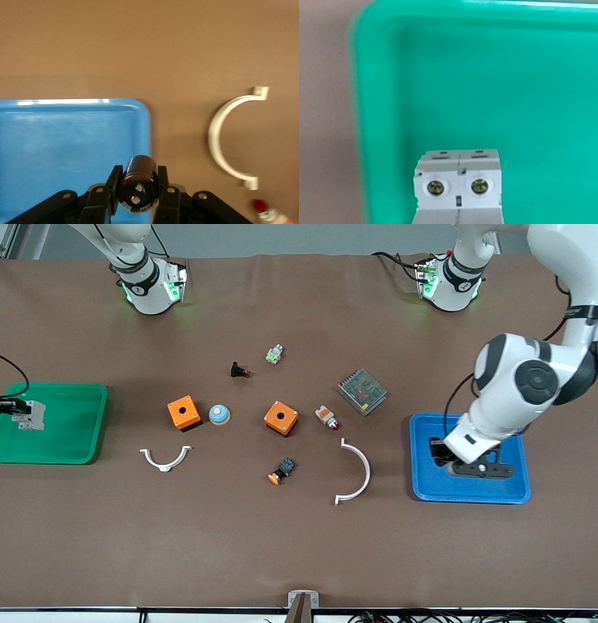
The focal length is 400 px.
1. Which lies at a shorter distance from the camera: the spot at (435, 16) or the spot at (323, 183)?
The spot at (435, 16).
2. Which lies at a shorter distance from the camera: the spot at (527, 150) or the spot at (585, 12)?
The spot at (585, 12).
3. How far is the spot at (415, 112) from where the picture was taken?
Around 35.8 centimeters.
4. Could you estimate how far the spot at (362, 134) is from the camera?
Around 34.9 centimeters.
